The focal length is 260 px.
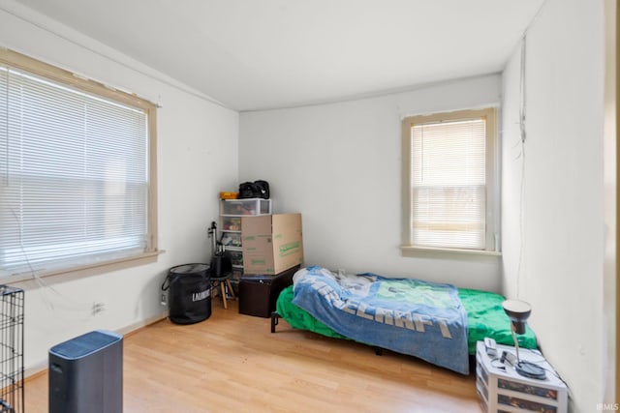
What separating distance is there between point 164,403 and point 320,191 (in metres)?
2.57

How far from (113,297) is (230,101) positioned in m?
2.59

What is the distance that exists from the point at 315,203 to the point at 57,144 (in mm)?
2553

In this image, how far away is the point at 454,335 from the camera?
1949 mm

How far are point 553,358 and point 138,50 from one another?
3814 mm

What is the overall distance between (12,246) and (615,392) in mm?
3383

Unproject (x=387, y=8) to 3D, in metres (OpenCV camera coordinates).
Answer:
(0.52, -1.33, 1.76)

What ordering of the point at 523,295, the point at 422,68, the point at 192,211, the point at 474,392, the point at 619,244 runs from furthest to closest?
the point at 192,211
the point at 422,68
the point at 523,295
the point at 474,392
the point at 619,244

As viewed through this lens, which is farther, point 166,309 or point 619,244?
point 166,309

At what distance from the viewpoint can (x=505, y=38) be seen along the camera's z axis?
82.2 inches

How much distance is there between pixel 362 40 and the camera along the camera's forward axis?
210 cm

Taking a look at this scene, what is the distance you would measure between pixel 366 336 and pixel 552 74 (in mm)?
2221

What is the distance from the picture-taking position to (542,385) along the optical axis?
4.64 feet

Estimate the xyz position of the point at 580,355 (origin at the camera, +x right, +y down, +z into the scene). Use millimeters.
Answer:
(1325, 730, 1280)

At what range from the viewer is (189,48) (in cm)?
225

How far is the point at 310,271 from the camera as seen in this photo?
2.92m

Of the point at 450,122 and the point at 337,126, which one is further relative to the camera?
the point at 337,126

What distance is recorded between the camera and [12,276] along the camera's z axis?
5.85ft

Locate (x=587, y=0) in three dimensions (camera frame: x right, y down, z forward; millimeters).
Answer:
(1306, -971, 1231)

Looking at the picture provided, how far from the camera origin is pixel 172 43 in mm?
2162

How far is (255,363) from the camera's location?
6.81 ft

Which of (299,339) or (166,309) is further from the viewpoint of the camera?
(166,309)

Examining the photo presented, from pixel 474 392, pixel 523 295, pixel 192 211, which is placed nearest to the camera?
pixel 474 392
